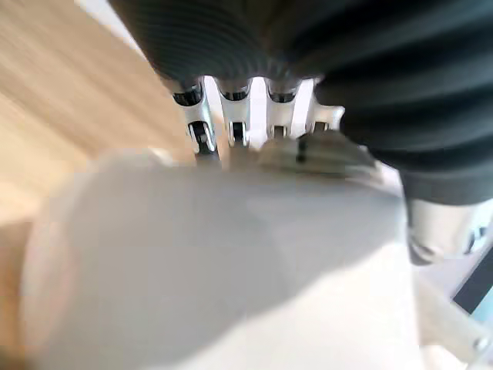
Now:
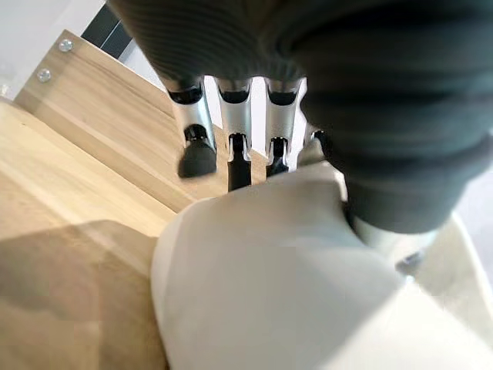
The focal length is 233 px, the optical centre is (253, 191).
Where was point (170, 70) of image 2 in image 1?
on the gripper
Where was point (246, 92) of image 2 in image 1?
on the gripper
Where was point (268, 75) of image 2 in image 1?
on the gripper
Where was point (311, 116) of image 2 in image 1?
on the gripper
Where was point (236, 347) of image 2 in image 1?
out of view
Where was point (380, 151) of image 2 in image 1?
on the gripper
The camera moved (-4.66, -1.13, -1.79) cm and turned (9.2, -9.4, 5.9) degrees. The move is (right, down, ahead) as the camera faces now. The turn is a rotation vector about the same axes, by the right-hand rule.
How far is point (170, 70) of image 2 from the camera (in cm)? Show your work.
Same point in image 1: it moves with the camera, so can't triangulate
Estimated depth ≈ 7.1 cm
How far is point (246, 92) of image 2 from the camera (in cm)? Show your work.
Same point in image 1: it moves with the camera, so can't triangulate
Estimated depth ≈ 10.7 cm
